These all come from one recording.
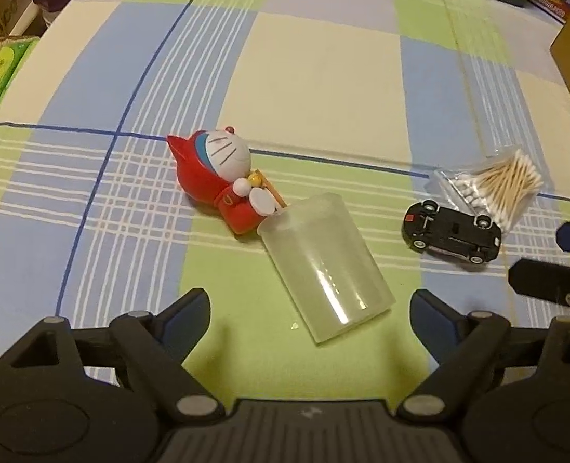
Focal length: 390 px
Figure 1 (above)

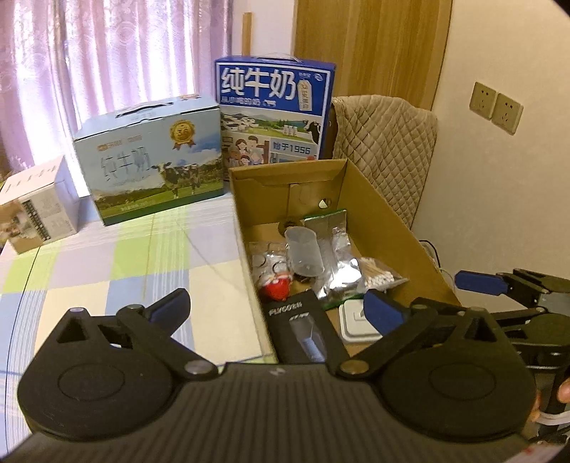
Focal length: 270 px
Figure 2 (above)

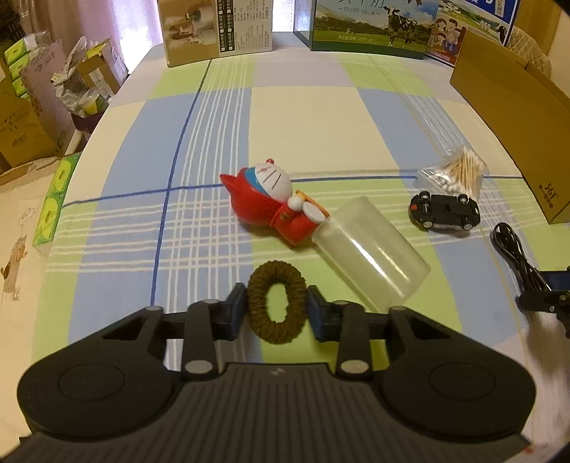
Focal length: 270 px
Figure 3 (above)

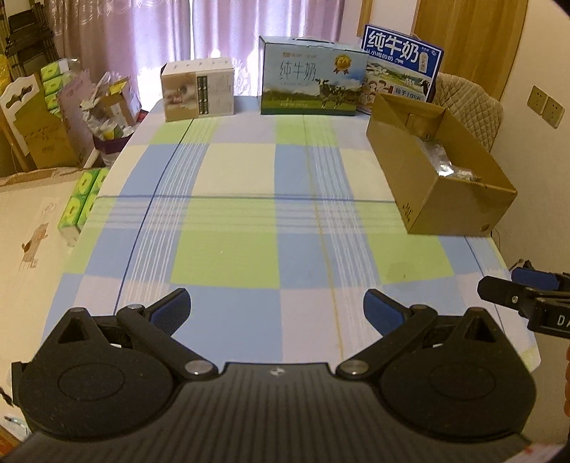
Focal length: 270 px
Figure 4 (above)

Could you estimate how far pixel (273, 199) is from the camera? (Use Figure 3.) That's 171 mm.
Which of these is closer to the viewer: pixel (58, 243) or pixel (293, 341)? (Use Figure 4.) Closer: pixel (293, 341)
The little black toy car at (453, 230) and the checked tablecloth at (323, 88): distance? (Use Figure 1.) About 155 mm apart.
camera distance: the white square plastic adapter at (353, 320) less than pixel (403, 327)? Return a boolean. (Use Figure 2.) False
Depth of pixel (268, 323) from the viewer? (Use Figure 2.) 312 mm, roughly.
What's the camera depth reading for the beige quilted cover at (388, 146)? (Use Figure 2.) About 684 mm.
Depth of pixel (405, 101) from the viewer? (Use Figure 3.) The depth is 322 mm.
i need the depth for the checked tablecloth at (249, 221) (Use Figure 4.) Roughly 423 mm.
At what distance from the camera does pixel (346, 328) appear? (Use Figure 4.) Somewhere near 314 mm.
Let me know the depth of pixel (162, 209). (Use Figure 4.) Somewhere near 426 mm.
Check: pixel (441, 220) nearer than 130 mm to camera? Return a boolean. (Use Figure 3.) False
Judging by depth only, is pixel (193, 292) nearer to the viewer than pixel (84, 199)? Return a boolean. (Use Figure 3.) True
